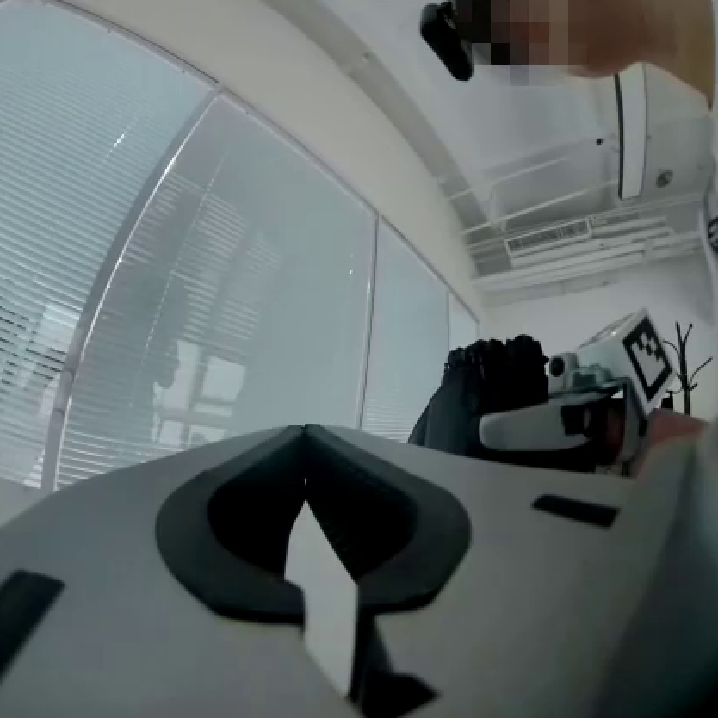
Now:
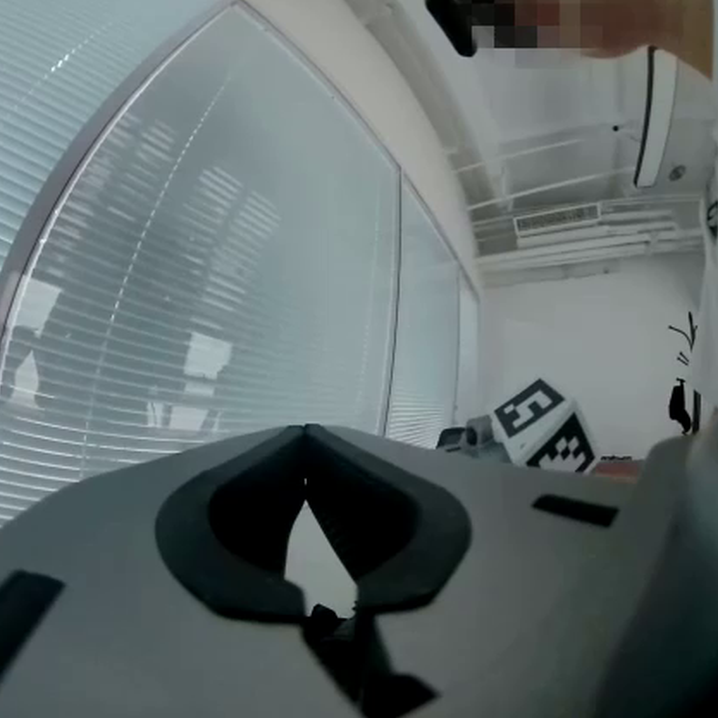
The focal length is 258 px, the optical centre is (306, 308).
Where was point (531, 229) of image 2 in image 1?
[523, 249]
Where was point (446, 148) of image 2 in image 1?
[436, 178]
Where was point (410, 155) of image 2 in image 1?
[391, 196]
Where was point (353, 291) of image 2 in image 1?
[326, 327]
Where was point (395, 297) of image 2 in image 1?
[369, 328]
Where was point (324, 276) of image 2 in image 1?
[298, 318]
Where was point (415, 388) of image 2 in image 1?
[393, 406]
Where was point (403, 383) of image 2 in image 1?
[379, 401]
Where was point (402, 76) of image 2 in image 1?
[387, 116]
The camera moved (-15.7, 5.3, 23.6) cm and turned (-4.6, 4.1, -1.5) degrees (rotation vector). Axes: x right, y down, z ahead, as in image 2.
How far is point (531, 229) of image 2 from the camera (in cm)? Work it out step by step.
Match in image 1: (523, 249)
Lens distortion: too large to triangulate
Depth by eye ≈ 210.9 cm
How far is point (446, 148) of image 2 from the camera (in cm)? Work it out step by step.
Match in image 1: (436, 178)
Lens distortion: too large to triangulate
Depth by eye ≈ 227.1 cm
